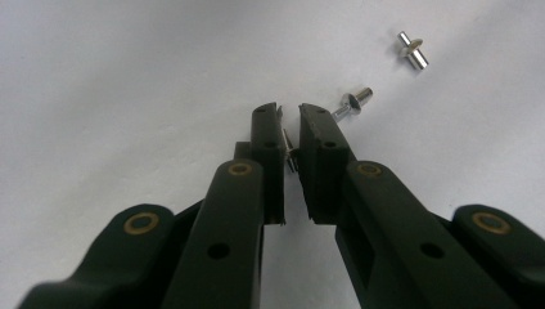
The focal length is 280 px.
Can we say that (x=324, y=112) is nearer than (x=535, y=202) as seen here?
Yes

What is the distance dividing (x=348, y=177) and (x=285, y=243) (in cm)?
4.6

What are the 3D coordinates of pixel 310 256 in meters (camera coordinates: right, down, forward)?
(0.015, 0.040, 0.110)

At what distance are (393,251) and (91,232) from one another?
0.350 ft

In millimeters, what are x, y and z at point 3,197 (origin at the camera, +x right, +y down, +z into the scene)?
(-101, 16, 104)

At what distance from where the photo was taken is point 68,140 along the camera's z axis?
0.11 meters

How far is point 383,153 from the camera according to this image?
0.371ft

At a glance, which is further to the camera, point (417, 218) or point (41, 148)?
point (41, 148)

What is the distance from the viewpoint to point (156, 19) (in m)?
0.11

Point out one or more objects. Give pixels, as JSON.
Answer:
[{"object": "small metal pin", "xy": [289, 149]}]

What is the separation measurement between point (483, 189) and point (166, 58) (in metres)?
0.14

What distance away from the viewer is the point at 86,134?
10.6 centimetres

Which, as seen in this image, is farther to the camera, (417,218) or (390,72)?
(390,72)

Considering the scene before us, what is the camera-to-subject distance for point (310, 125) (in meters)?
0.09

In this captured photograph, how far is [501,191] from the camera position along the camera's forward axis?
0.380ft

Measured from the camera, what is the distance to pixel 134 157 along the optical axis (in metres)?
0.11

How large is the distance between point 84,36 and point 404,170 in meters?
0.14

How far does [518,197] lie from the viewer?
116mm
